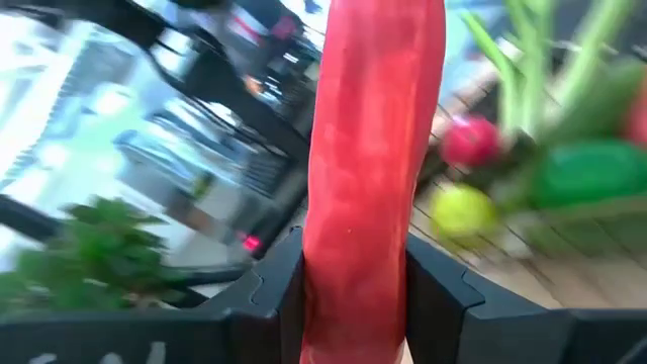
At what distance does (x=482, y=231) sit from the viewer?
329mm

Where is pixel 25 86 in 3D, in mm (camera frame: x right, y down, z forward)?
(-3100, -1031, 3403)

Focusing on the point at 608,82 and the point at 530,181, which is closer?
the point at 608,82

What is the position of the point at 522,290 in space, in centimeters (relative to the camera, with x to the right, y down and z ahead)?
(21.8, 11.5, 35.2)

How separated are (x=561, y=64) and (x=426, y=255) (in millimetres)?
547

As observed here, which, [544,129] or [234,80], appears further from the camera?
[234,80]

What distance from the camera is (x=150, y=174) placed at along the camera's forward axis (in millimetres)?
4012

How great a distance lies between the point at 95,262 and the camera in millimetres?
360

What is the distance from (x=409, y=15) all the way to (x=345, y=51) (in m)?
0.02

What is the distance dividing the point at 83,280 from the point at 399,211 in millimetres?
396

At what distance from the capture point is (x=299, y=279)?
0.264 ft

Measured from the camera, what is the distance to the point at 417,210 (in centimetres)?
55.3

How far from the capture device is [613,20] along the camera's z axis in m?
0.29

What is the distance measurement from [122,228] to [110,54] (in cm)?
418.2

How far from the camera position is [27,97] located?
11.243ft

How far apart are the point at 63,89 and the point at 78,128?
438 millimetres

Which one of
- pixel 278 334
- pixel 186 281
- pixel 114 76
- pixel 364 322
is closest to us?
pixel 278 334

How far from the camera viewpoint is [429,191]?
55.9 cm

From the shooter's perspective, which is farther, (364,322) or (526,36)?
(526,36)

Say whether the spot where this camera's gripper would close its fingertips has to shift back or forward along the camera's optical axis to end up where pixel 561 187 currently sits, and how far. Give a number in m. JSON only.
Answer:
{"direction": "forward", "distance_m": 0.149}

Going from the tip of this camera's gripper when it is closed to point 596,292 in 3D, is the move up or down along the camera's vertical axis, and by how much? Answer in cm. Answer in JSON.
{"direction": "down", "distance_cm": 8.2}

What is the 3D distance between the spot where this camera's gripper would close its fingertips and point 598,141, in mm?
258

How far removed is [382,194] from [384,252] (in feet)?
0.05

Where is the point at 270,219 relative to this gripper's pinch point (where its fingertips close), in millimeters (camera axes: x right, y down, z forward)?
(-144, 73, 745)

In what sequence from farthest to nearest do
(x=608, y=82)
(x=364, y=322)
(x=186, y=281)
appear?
(x=186, y=281)
(x=608, y=82)
(x=364, y=322)

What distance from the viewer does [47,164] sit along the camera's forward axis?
360.2 cm

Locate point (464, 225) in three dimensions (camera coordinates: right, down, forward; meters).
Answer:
(0.146, 0.042, 0.332)
